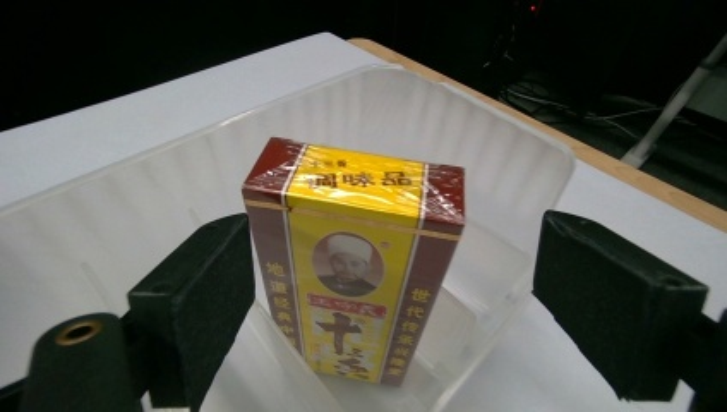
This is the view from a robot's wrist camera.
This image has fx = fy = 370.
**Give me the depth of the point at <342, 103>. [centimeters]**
roughly 22.4 centimeters

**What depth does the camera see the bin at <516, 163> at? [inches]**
roughly 7.9 inches

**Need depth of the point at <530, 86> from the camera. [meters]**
roughly 1.833 meters

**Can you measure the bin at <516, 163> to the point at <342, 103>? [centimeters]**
roughly 10.6 centimeters

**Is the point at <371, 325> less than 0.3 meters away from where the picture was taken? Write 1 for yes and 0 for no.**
1

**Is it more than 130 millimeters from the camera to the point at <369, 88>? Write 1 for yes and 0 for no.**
1

